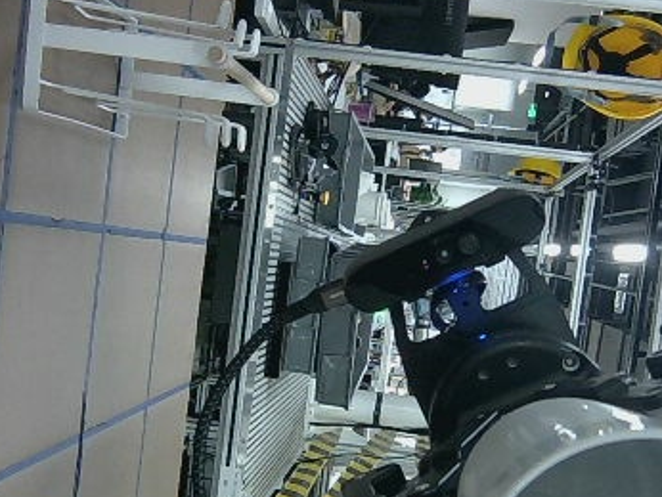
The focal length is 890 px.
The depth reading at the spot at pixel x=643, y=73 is 86.4 inches.
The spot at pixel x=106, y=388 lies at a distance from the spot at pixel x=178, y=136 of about 14.9 inches.
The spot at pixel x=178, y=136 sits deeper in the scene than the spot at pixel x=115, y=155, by 8.9 inches.
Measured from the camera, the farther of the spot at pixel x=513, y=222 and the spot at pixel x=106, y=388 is the spot at pixel x=106, y=388.
